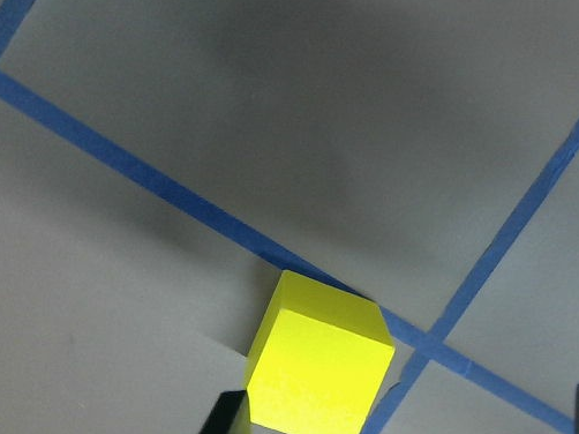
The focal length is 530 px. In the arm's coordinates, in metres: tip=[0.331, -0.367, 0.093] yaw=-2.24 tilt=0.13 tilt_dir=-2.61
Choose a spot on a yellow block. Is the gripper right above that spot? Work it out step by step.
Yellow block: at (322, 350)
Spot straight below the gripper: (381, 324)
Error right in the picture ≈ -0.025 m
Error up in the picture ≈ -0.004 m
Picture right, in the arm's axes = (cos(yaw), sin(yaw)) = (cos(-2.24), sin(-2.24)) = (-0.620, -0.784)
Picture up, in the arm's axes = (-sin(yaw), cos(yaw)) = (0.784, -0.620)
Move = error right × picture right + error up × picture up = -0.025 × (-0.620, -0.784) + (-0.004) × (0.784, -0.620) = (0.012, 0.022) m
Goal = tip + move = (0.331, -0.367) + (0.012, 0.022) = (0.343, -0.345) m
Distance to move = √(0.012² + 0.022²) = 0.025 m
Lined up (within 0.02 m)? 0.025 ≥ 0.02, so no
